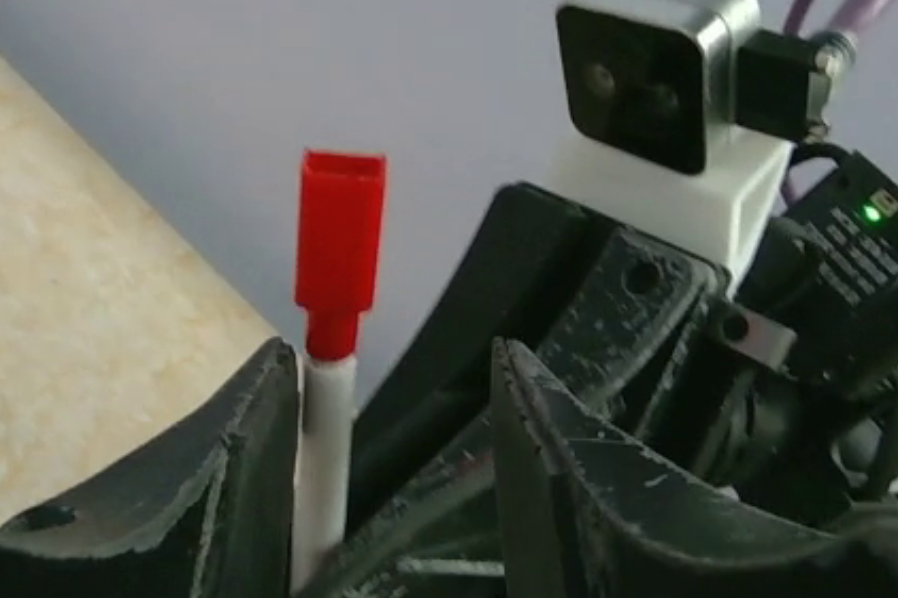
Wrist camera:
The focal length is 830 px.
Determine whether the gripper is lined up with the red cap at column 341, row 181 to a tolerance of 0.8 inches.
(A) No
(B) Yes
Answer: (A) No
